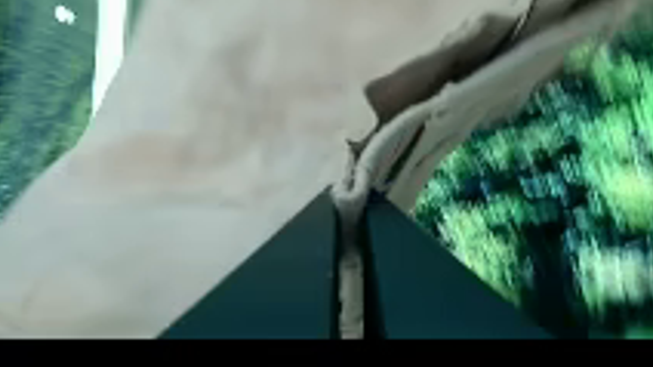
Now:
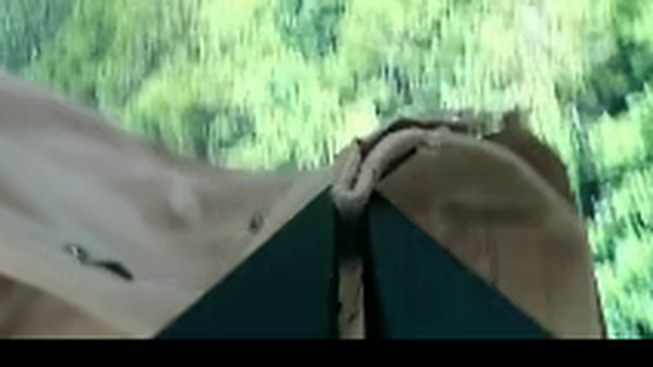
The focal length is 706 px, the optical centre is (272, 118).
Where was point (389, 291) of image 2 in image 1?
on the gripper
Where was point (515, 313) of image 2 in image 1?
on the gripper
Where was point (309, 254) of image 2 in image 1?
on the gripper
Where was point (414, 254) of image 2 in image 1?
on the gripper
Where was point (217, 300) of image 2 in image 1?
on the gripper
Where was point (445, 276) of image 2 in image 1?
on the gripper
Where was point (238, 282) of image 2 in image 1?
on the gripper
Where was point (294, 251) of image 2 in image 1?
on the gripper
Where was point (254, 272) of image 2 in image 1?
on the gripper
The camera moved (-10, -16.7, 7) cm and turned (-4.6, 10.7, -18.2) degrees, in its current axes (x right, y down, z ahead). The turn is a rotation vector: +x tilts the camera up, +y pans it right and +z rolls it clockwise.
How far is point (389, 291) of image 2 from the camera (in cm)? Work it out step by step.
Match in image 1: it moves with the camera, so can't triangulate
Depth by eye ≈ 11.8 cm
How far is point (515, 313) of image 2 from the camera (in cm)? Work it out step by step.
Match in image 1: it moves with the camera, so can't triangulate
Depth by eye ≈ 10.4 cm
